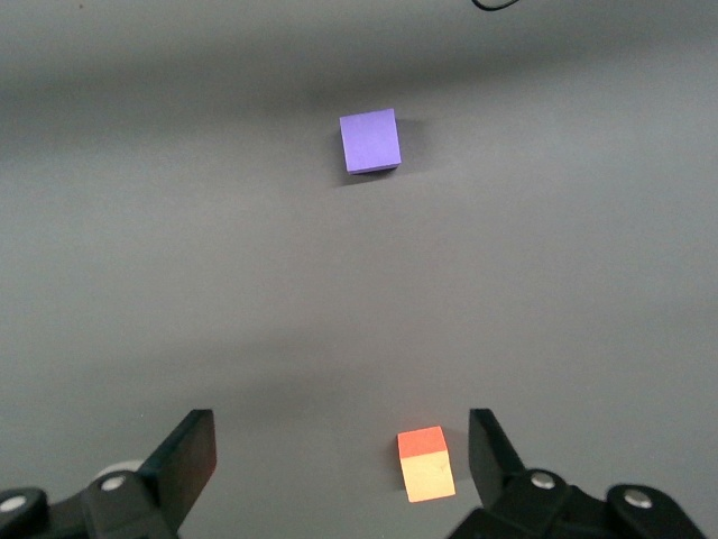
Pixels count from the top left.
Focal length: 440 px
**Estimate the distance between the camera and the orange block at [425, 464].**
I'd say 21.2 in.

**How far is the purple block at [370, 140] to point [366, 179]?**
I get 2.9 in.

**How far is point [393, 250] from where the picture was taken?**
22.0 in or so.

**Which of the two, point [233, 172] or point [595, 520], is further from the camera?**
Point [233, 172] is the more distant one.

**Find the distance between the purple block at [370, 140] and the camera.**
That's 18.8 in.

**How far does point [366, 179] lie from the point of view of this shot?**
Looks like 21.5 in.

